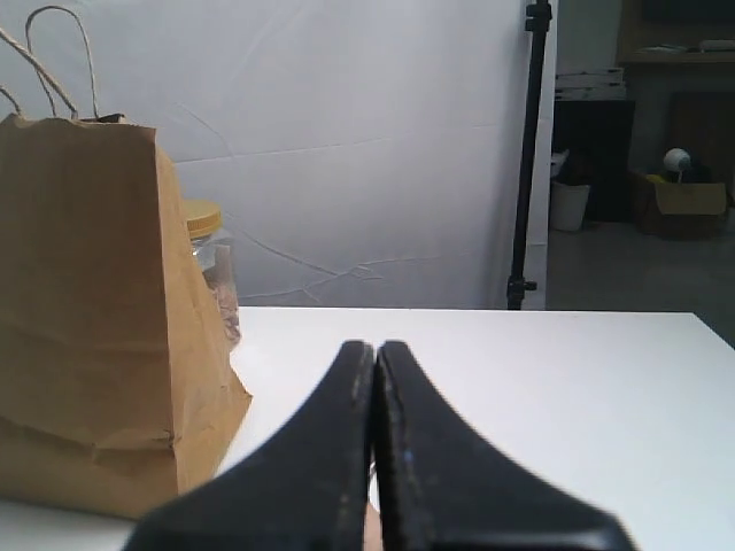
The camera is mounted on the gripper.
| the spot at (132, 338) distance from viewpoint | 14.7 in |
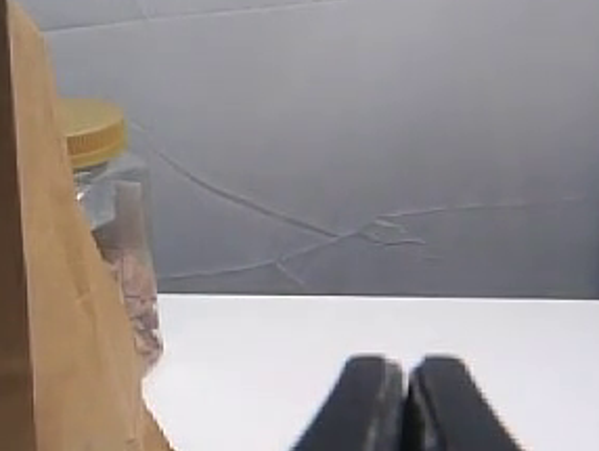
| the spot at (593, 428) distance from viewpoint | 21.4 in |
